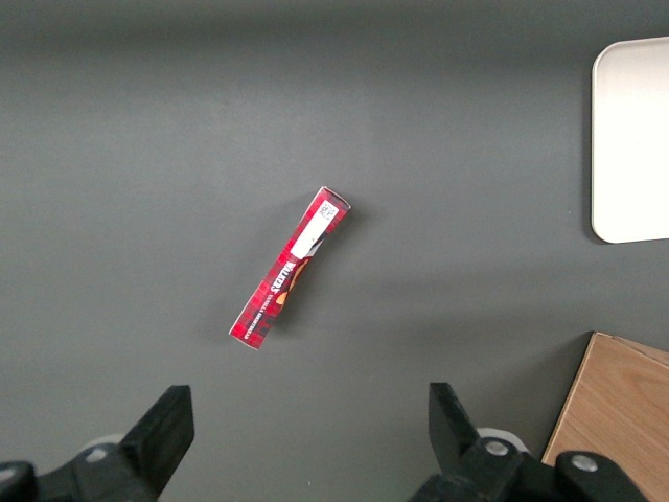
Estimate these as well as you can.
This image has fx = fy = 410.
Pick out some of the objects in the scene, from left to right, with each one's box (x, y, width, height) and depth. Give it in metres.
- red plaid box: [230, 187, 120, 162]; 0.482 m
- brown wooden box: [543, 333, 126, 169]; 0.514 m
- white plastic tray: [592, 37, 77, 206]; 0.541 m

